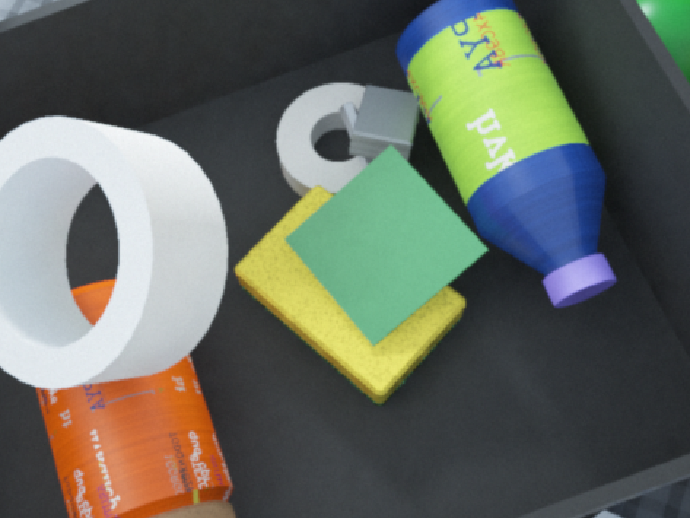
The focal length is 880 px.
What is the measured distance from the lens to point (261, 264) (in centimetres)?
45.9

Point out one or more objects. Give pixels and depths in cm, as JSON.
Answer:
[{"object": "block", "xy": [384, 123], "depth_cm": 47.0}]

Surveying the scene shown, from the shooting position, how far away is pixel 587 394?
0.458 metres

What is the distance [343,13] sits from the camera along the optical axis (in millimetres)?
504

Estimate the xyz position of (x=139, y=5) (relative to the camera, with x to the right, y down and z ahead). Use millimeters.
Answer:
(-102, -126, 432)

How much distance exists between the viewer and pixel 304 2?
481mm

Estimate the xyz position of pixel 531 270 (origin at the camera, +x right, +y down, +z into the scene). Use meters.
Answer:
(0.099, 0.007, 0.484)

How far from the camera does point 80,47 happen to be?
44.2 centimetres

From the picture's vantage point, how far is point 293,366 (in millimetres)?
467

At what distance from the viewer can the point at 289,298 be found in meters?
0.451

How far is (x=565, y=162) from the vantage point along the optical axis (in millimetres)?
415
